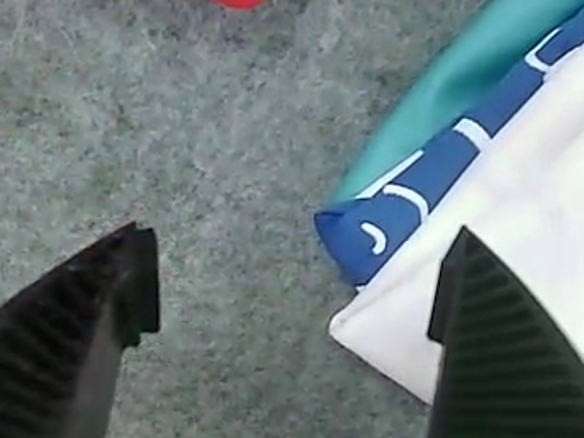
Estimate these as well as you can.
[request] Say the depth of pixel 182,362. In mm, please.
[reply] 256mm.
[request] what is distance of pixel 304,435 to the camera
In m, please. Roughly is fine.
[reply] 0.28m.
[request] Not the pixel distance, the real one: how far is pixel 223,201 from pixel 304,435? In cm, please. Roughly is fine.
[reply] 10cm.
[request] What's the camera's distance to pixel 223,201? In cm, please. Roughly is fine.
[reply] 23cm.
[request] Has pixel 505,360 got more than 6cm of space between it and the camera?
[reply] Yep.
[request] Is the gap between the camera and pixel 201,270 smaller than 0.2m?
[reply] Nope.
